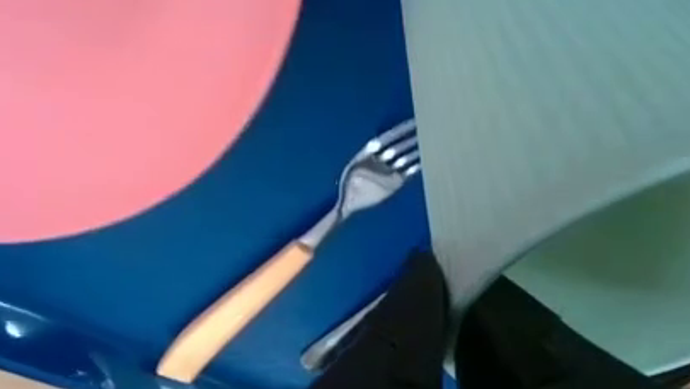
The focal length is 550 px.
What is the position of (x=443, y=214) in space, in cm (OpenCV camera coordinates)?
(1.8, 0.4, 10.0)

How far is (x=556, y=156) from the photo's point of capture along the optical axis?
0.081 metres

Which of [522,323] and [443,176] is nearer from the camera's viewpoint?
[522,323]

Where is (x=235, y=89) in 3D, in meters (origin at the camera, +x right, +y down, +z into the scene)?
(-0.033, -0.032, 0.171)

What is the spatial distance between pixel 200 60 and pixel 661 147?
137mm

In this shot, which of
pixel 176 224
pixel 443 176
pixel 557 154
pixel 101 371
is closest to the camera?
pixel 557 154

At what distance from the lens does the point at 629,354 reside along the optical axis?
0.390 feet

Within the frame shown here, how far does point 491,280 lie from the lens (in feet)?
0.269

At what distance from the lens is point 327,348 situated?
27.1 centimetres

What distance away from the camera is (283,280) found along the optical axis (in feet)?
0.784

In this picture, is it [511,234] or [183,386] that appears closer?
[511,234]

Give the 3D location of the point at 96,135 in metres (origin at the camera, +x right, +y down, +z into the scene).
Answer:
(-0.081, -0.019, 0.188)

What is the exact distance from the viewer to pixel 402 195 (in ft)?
0.696

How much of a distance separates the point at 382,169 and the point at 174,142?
0.073m

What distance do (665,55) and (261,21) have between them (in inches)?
4.29

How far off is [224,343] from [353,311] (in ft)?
0.210

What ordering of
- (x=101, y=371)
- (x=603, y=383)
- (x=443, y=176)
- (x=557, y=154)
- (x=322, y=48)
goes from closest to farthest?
(x=603, y=383) < (x=557, y=154) < (x=443, y=176) < (x=322, y=48) < (x=101, y=371)

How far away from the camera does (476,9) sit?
115 millimetres

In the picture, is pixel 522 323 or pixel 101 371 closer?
pixel 522 323

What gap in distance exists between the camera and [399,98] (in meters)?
0.188

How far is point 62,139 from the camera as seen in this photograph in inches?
7.49

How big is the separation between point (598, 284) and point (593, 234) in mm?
12

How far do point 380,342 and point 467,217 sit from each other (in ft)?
0.097
